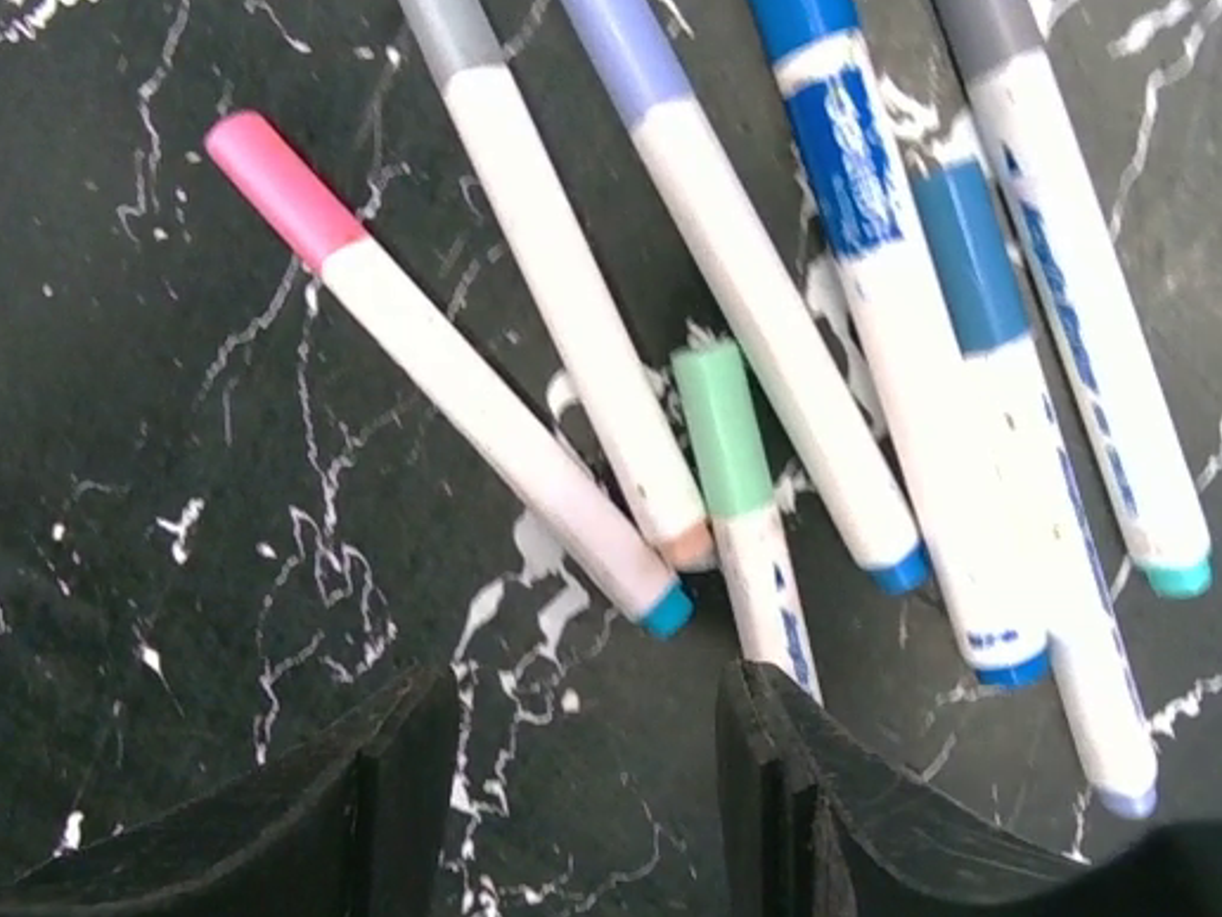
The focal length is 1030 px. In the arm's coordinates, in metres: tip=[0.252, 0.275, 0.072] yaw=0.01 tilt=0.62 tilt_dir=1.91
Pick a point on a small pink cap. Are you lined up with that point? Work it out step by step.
Small pink cap: at (316, 221)
Where the gripper would land if it went straight down: (650, 578)
Error right in the picture ≈ -0.061 m
Error up in the picture ≈ 0.065 m
Picture right, in the arm's axes = (cos(yaw), sin(yaw)) = (cos(0.01), sin(0.01)) = (1.000, 0.010)
Picture up, in the arm's axes = (-sin(yaw), cos(yaw)) = (-0.010, 1.000)
Move = error right × picture right + error up × picture up = -0.061 × (1.000, 0.010) + 0.065 × (-0.010, 1.000) = (-0.062, 0.064) m
Target = tip + move = (0.252, 0.275) + (-0.062, 0.064) = (0.190, 0.339) m
Distance to move = √((-0.062)² + 0.064²) = 0.089 m
Lined up (within 0.02 m)? 0.089 ≥ 0.02, so no
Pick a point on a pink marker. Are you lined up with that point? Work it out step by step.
Pink marker: at (363, 278)
Where the gripper would land if it went straight down: (650, 578)
Error right in the picture ≈ -0.052 m
Error up in the picture ≈ 0.055 m
Picture right, in the arm's axes = (cos(yaw), sin(yaw)) = (cos(0.01), sin(0.01)) = (1.000, 0.010)
Picture up, in the arm's axes = (-sin(yaw), cos(yaw)) = (-0.010, 1.000)
Move = error right × picture right + error up × picture up = -0.052 × (1.000, 0.010) + 0.055 × (-0.010, 1.000) = (-0.053, 0.054) m
Target = tip + move = (0.252, 0.275) + (-0.053, 0.054) = (0.199, 0.329) m
Distance to move = √((-0.053)² + 0.054²) = 0.076 m
Lined up (within 0.02 m)? 0.076 ≥ 0.02, so no
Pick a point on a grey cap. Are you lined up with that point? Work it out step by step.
Grey cap: at (1012, 36)
Where the gripper would land if it went straight down: (650, 578)
Error right in the picture ≈ 0.056 m
Error up in the picture ≈ 0.091 m
Picture right, in the arm's axes = (cos(yaw), sin(yaw)) = (cos(0.01), sin(0.01)) = (1.000, 0.010)
Picture up, in the arm's axes = (-sin(yaw), cos(yaw)) = (-0.010, 1.000)
Move = error right × picture right + error up × picture up = 0.056 × (1.000, 0.010) + 0.091 × (-0.010, 1.000) = (0.055, 0.092) m
Target = tip + move = (0.252, 0.275) + (0.055, 0.092) = (0.307, 0.367) m
Distance to move = √(0.055² + 0.092²) = 0.107 m
Lined up (within 0.02 m)? 0.107 ≥ 0.02, so no
